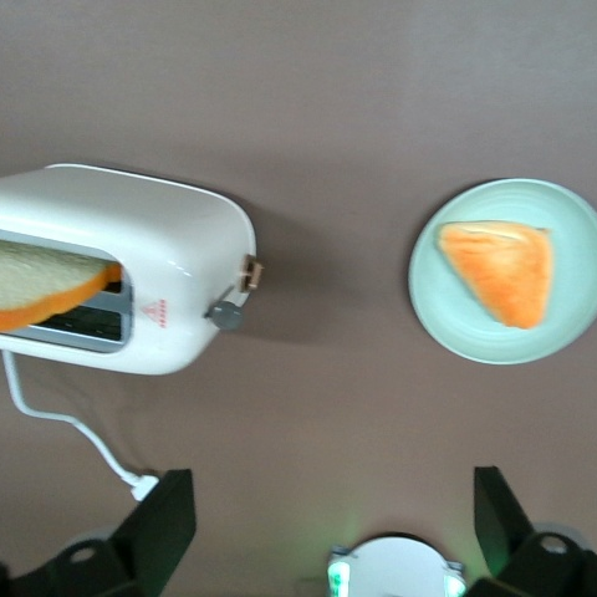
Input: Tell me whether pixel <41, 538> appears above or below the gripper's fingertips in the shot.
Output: Below.
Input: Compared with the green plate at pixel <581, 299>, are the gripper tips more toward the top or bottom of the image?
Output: Bottom.
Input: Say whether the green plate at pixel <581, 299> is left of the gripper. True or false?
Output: False.
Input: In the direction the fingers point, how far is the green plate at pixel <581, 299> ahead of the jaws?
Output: 13.8in.
